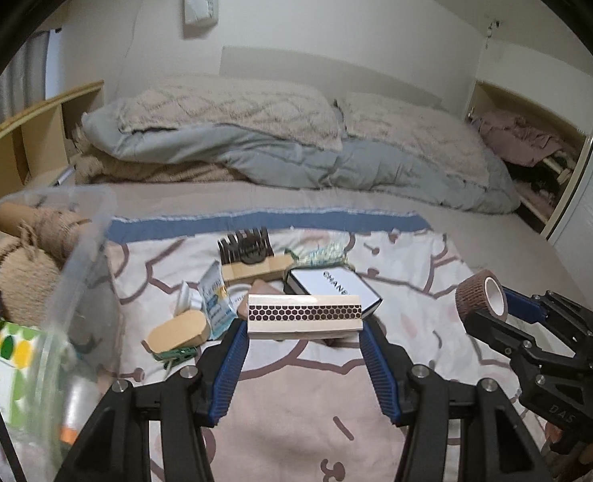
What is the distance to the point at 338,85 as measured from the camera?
961 millimetres

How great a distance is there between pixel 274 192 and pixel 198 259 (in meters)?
0.329

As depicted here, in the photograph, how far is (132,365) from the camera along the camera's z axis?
0.802 ft

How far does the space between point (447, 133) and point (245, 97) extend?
2.576 feet

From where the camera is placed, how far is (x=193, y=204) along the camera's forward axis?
21.65 inches

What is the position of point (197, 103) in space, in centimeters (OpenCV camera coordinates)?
(-28.6, -40.5, 59.3)

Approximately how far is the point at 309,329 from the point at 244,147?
619mm

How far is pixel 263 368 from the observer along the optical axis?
10.96 inches

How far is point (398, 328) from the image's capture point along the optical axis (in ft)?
1.155

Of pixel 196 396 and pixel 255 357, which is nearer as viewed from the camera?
pixel 196 396

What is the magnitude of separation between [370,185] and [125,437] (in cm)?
78.1

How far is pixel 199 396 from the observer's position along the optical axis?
6.5cm

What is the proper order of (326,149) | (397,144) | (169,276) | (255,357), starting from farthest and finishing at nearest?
1. (397,144)
2. (326,149)
3. (169,276)
4. (255,357)

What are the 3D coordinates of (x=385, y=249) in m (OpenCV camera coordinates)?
(0.181, 0.016, 0.481)

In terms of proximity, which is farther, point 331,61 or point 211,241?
point 331,61

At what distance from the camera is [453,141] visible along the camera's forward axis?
79.4 cm

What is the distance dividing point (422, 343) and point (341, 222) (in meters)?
0.308

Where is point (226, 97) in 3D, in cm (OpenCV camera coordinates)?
(-21.0, -43.4, 62.7)

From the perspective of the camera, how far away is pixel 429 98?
1.053 m

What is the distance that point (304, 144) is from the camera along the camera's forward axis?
67.0 centimetres

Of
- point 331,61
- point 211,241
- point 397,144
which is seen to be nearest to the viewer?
point 211,241

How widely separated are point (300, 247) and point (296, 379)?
232 mm
